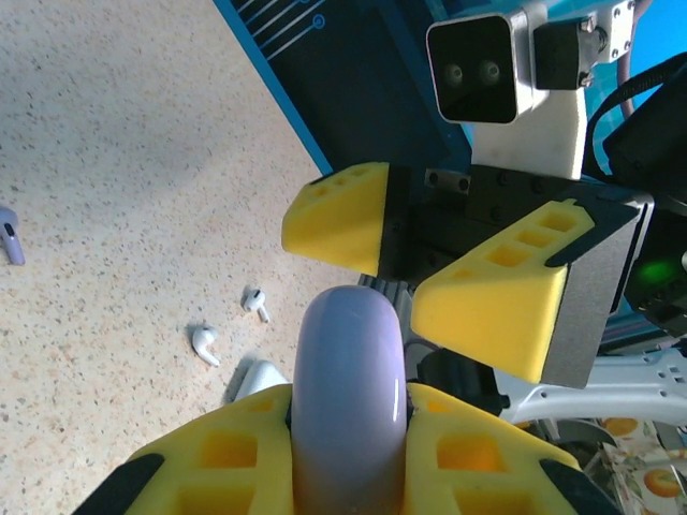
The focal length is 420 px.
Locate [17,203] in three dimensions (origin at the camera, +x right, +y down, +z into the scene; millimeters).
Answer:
(-193, -32, 245)

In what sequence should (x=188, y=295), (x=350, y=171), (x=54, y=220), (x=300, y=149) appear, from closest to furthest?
(x=350, y=171) → (x=54, y=220) → (x=188, y=295) → (x=300, y=149)

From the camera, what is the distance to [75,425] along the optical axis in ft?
0.75

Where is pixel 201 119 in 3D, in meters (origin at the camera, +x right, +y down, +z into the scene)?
(-0.144, -0.139, 0.421)

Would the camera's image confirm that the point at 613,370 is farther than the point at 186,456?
Yes

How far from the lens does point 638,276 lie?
0.24 m

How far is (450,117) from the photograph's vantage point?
0.603ft

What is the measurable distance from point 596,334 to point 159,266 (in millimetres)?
286

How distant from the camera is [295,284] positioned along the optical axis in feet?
1.49

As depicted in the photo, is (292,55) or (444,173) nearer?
(444,173)

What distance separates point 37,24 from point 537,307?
380 millimetres

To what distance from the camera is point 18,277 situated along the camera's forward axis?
0.758 ft

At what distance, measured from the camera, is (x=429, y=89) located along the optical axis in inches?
23.14

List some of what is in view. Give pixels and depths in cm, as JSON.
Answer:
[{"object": "purple charging case", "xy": [349, 397], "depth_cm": 6.5}]

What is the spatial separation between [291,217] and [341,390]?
12.1 cm

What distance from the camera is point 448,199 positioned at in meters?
0.21

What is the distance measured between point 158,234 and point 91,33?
17.8 centimetres

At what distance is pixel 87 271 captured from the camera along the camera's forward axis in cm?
26.5
